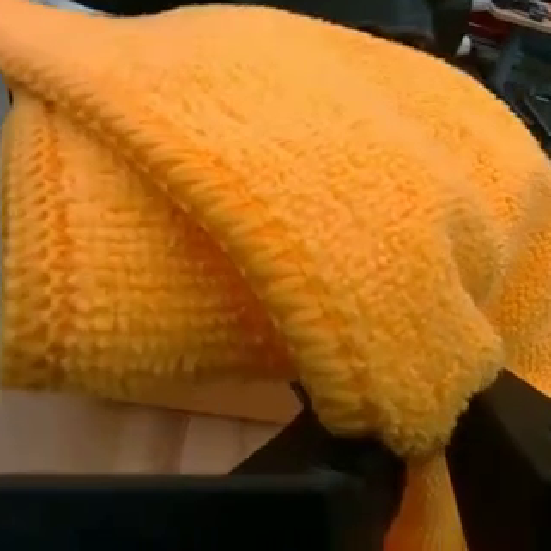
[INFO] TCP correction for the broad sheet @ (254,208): left: 0.025 meters, up: 0.036 meters
